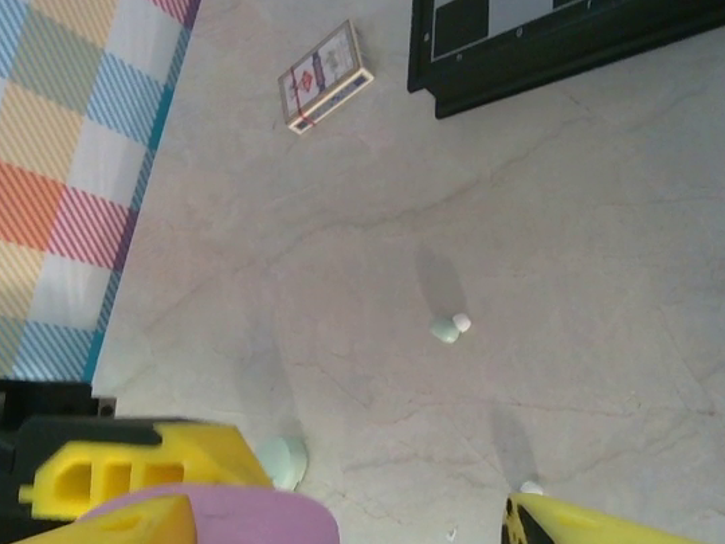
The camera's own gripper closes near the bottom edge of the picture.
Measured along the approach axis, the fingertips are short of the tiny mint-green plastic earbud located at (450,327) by 240 mm.
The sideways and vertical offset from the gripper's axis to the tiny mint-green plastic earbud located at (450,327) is 70 mm to the right and 82 mm down.
